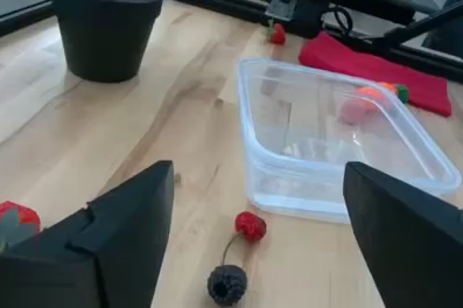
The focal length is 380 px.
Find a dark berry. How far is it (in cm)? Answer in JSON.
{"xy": [226, 281], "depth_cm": 22.9}
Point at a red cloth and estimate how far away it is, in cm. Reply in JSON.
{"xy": [328, 55], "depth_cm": 64.3}
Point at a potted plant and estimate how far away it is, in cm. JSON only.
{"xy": [107, 1], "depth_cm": 35.9}
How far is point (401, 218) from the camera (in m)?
0.08
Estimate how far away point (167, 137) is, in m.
0.36
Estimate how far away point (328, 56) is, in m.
0.64
